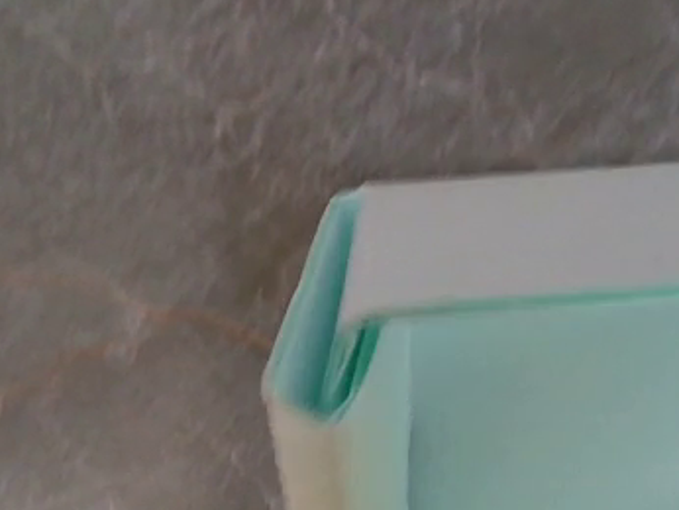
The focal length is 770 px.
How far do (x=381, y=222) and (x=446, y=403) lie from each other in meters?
0.03

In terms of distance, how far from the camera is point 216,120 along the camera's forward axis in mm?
95

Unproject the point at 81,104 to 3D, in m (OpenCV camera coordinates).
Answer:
(-0.030, -0.017, 0.095)

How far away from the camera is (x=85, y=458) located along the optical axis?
0.392 ft

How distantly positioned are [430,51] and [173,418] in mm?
64

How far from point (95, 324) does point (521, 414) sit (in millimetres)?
61

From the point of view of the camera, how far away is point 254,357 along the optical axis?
110 millimetres

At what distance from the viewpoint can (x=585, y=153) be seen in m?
0.09

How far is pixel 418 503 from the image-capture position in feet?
0.38

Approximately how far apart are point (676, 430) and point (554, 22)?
0.198 feet

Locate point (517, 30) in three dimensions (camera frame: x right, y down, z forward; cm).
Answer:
(2.0, -2.5, 8.8)

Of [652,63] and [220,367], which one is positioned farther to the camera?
[220,367]

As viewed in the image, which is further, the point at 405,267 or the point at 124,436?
the point at 124,436

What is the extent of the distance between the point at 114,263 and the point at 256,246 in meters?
0.02

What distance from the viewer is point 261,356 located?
0.11 metres

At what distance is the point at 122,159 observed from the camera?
9.8 cm

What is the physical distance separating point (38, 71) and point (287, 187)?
0.03 m

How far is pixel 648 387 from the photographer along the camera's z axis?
104 mm

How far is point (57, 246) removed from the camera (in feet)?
0.34

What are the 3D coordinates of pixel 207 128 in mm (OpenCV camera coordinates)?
(-16, -15, 95)

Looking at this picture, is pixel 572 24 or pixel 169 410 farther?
pixel 169 410
